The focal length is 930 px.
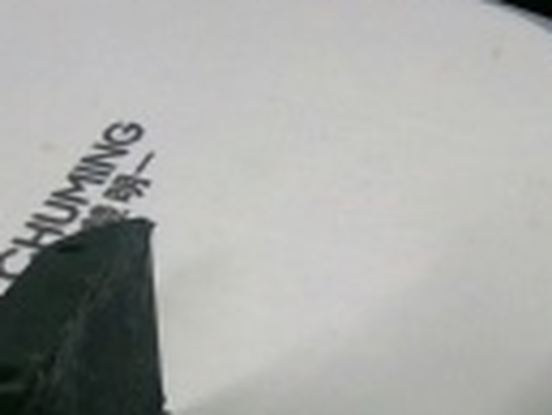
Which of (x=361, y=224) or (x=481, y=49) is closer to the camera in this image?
(x=361, y=224)

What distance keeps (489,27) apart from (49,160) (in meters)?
0.083

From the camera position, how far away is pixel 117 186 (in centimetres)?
14.1

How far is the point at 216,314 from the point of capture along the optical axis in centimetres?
12.1

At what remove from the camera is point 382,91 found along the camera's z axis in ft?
0.519

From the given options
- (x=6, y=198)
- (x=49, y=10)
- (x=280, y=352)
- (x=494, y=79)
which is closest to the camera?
(x=280, y=352)

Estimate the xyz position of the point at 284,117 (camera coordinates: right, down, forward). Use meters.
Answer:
(0.002, -0.014, 0.154)

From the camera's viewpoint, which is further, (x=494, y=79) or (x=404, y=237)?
(x=494, y=79)

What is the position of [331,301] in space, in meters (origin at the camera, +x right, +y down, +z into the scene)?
(0.008, 0.013, 0.122)

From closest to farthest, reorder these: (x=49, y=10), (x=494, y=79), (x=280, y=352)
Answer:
1. (x=280, y=352)
2. (x=494, y=79)
3. (x=49, y=10)

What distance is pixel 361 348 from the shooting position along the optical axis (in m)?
0.116

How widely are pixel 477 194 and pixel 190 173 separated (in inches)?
1.70

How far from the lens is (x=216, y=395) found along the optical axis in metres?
0.111

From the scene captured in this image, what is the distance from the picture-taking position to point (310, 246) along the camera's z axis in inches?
5.13

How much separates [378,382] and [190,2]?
0.097 meters

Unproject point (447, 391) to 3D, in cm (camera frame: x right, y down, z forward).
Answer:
(2.1, 2.3, 11.1)

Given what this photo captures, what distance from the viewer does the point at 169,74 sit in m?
0.164

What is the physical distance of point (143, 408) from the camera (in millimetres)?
92

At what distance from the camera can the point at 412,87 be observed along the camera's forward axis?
159 millimetres

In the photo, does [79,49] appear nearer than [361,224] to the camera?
No

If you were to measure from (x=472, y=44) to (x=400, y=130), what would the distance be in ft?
0.098

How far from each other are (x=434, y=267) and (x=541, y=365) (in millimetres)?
21

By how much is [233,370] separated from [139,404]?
0.080 ft
